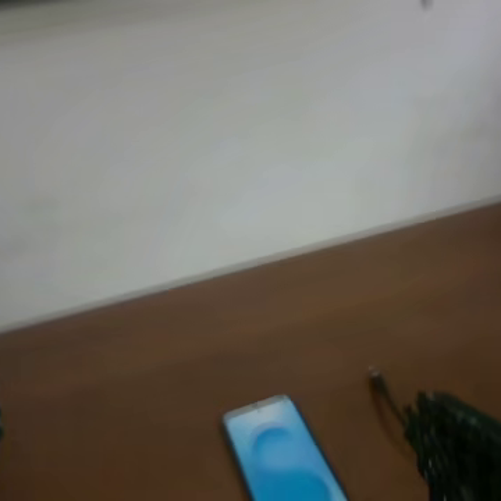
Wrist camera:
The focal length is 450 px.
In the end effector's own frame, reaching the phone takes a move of 6.5 centimetres to the right, 28.1 centimetres down and 20.7 centimetres forward.
